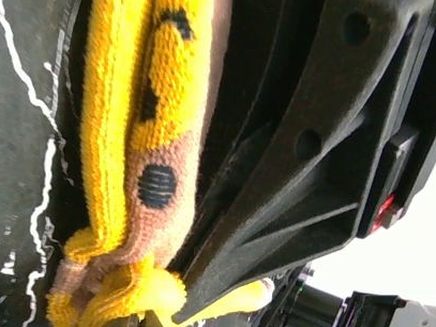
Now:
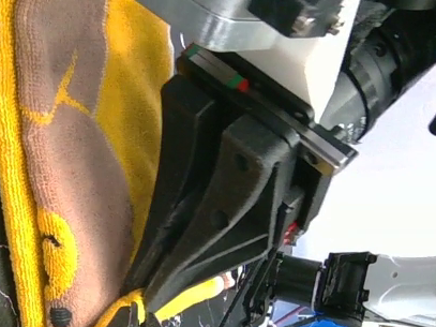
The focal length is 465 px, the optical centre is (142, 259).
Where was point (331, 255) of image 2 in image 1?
[355, 294]
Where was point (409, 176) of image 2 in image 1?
[435, 228]
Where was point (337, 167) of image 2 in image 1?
moved
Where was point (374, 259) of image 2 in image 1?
[403, 304]
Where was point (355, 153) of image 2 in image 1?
moved
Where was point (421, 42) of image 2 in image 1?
moved
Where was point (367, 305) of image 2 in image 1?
out of view
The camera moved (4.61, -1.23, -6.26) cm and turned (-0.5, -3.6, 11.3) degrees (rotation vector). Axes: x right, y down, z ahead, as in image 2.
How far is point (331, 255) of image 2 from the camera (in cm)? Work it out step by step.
Match in image 1: (355, 294)
Lens distortion: small
Corrected for the turn = (355, 294) rotated by (0.5, 3.6, -11.3) degrees = (394, 244)
Shift in x = 394 − 331 = 63 px
Pixels from centre = 394 − 142 = 252 px
Depth = (focal length × move right − pixels from centre × move ahead) / shift = (465 × 4.61 − 252 × (-6.26)) / 63 = (2143.65 − (-1577.52)) / 63 = 3721.17 / 63 = 59.1 cm
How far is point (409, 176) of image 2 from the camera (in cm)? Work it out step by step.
Match in image 1: (435, 228)
Lens distortion: small
Corrected for the turn = (435, 228) rotated by (0.5, 3.6, -11.3) degrees = (465, 160)
Shift in x = 465 − 409 = 56 px
Pixels from centre = 465 − 142 = 323 px
Depth = (focal length × move right − pixels from centre × move ahead) / shift = (465 × 4.61 − 323 × (-6.26)) / 56 = (2143.65 − (-2021.98)) / 56 = 4165.63 / 56 = 74.4 cm
